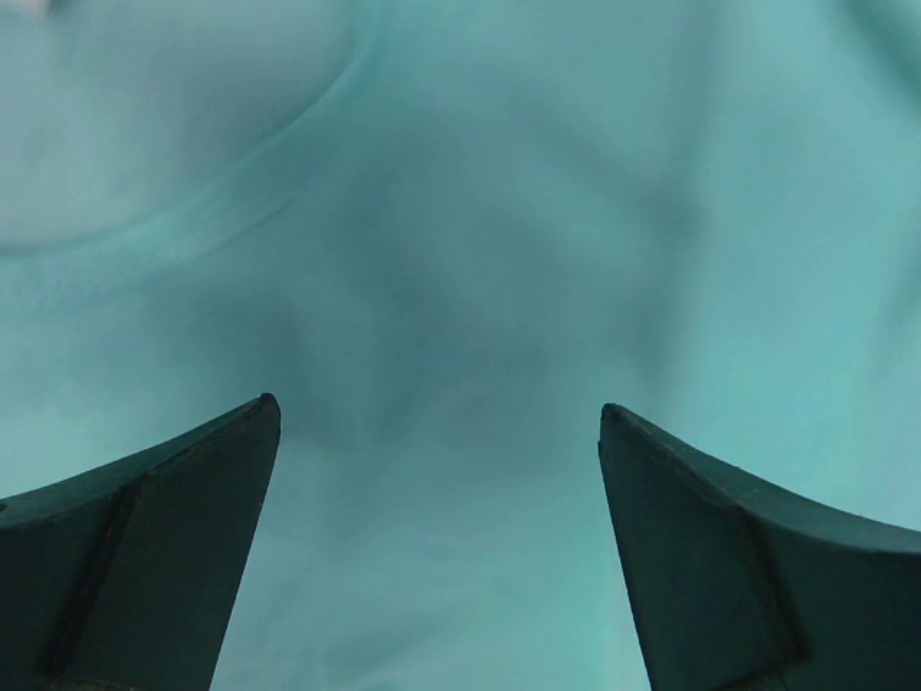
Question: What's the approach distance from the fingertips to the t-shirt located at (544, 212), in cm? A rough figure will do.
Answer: Looks like 7 cm.

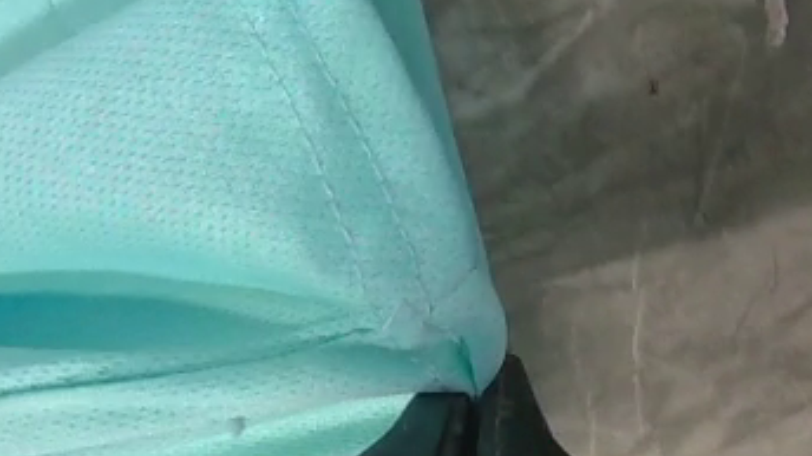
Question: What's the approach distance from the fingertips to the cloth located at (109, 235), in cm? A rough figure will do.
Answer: Looks like 2 cm.

